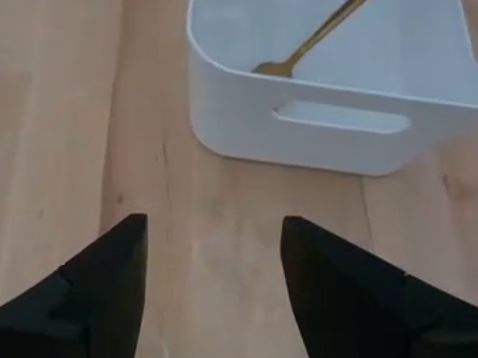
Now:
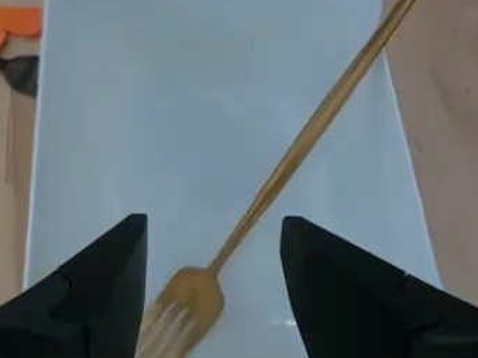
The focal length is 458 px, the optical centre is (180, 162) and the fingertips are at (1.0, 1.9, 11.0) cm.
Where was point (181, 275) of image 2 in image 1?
[263, 66]
